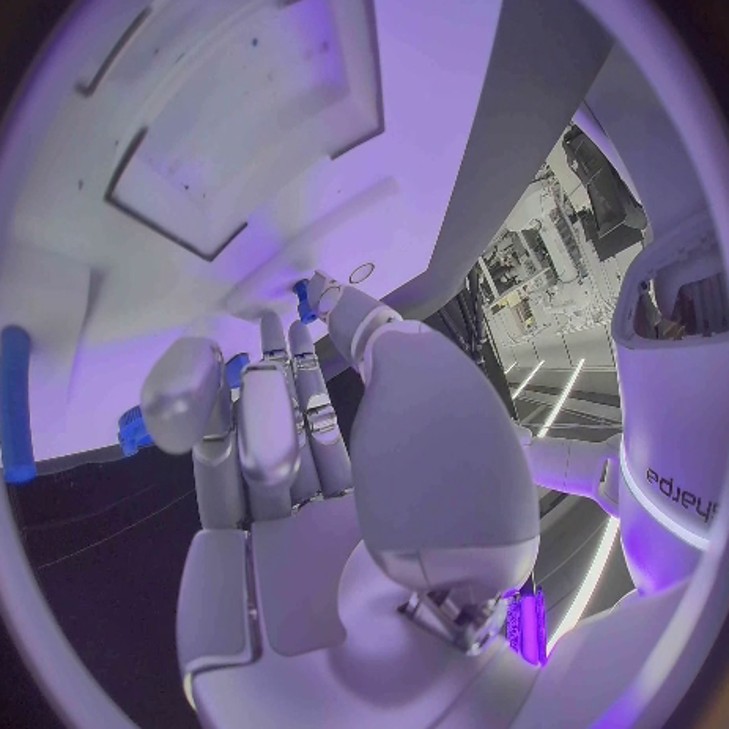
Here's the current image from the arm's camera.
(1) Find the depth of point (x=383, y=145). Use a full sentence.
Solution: Point (x=383, y=145) appears at a camera distance of 0.074m.
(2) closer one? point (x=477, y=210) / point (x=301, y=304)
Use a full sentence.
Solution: Out of point (x=477, y=210) and point (x=301, y=304), closest to the camera is point (x=301, y=304).
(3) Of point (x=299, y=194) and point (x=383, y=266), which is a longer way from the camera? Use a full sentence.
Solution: When point (x=299, y=194) and point (x=383, y=266) are compared by camera distance, the farther is point (x=383, y=266).
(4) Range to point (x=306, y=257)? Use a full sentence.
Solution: Point (x=306, y=257) appears at a camera distance of 0.111m.
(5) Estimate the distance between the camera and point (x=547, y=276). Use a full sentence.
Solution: The distance between the camera and point (x=547, y=276) comes out to 2.346m.
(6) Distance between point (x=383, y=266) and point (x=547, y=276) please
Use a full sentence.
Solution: distance from point (x=383, y=266) to point (x=547, y=276) is roughly 3.565m
